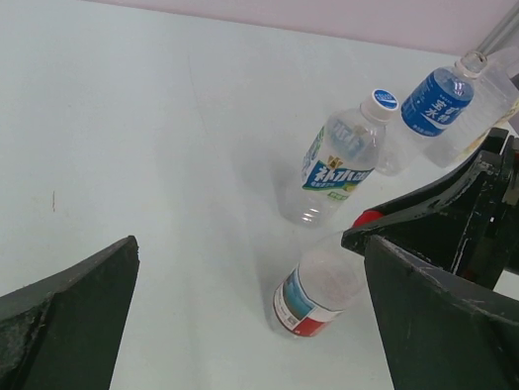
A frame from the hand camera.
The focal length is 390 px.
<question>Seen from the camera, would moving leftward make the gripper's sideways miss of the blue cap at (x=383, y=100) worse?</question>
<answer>yes</answer>
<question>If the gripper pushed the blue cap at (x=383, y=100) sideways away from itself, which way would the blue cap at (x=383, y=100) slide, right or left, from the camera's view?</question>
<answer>right</answer>
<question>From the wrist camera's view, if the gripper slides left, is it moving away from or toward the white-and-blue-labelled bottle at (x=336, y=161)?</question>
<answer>away from</answer>
